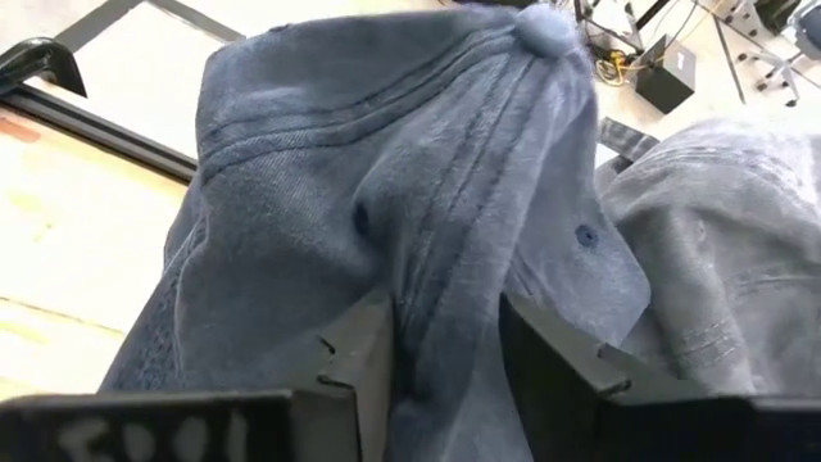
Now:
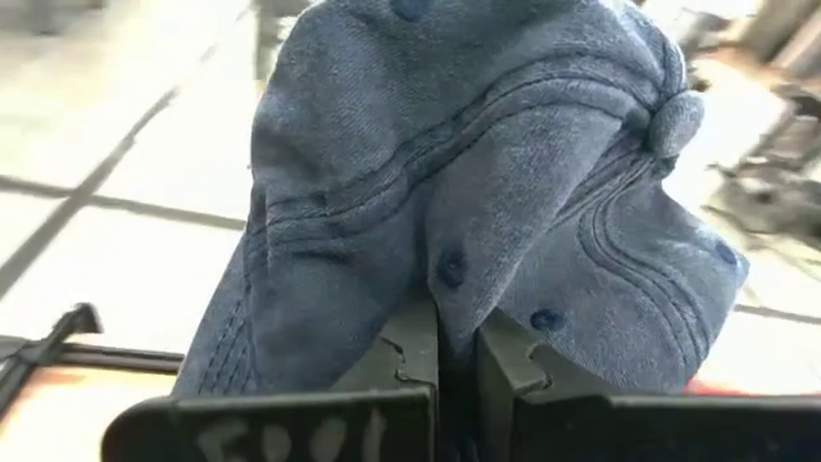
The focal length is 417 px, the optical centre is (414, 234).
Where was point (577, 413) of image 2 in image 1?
on the gripper
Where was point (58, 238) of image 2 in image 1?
[112, 26]
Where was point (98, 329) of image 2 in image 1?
[75, 87]
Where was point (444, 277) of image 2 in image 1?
moved
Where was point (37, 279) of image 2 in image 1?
[84, 62]
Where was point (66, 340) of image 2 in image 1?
[25, 81]
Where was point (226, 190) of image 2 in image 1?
hidden
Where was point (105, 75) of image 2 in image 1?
out of view
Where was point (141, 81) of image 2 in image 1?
out of view
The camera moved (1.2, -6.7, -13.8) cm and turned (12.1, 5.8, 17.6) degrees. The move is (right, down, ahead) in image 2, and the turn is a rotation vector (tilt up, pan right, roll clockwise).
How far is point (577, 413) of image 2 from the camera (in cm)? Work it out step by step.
Match in image 1: it moves with the camera, so can't triangulate
Estimated depth ≈ 4.2 cm
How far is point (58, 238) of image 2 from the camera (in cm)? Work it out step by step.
Match in image 1: (112, 26)
Lens distortion: small
Without the rotation = (112, 26) rotated by (-12.1, -5.8, -17.6) degrees = (25, 219)
Shift in x = 25 − 58 = -33 px
Pixels from centre = 25 − 414 = -389 px
Depth = (focal length × move right − pixels from centre × move ahead) ÷ shift = (417 × 1.2 − (-389) × (-13.8)) ÷ (-33) = (500.4 − 5368.2) ÷ (-33) = -4867.8 ÷ (-33) = 147.5 cm
